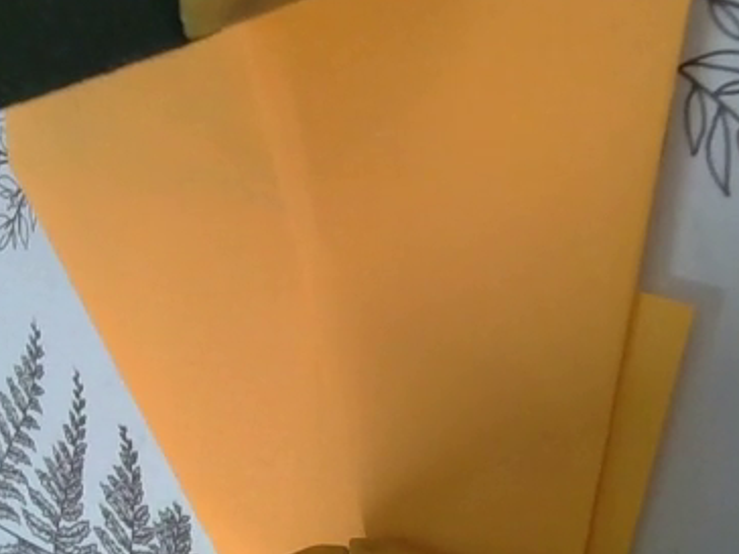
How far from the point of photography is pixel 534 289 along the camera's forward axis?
7.6 cm

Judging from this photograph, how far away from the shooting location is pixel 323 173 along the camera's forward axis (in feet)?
0.290

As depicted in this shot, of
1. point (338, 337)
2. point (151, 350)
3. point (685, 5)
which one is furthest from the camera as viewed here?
point (151, 350)

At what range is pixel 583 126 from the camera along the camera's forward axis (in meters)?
0.072

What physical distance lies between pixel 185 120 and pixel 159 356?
0.108 ft

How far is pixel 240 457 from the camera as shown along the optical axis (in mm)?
103

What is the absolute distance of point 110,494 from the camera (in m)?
0.124

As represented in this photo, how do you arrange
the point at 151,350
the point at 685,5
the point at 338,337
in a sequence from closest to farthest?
the point at 685,5
the point at 338,337
the point at 151,350

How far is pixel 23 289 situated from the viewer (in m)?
0.131

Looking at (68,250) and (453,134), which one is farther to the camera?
(68,250)

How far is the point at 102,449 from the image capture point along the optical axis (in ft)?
0.407

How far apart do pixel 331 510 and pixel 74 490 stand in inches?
2.25

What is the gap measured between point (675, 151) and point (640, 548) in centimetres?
3.7

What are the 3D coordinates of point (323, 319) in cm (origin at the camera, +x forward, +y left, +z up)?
(9.1, 0.5, -0.5)

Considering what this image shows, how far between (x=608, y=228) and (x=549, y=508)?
28mm

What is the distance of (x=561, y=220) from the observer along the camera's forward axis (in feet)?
0.243

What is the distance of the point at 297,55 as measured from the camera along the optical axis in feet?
0.290

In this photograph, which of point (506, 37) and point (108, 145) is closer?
point (506, 37)

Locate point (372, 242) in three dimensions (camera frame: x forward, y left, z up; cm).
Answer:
(8.6, 0.0, 0.4)

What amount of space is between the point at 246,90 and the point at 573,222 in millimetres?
42

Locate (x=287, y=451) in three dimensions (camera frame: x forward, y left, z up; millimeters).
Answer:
(97, 10, -21)
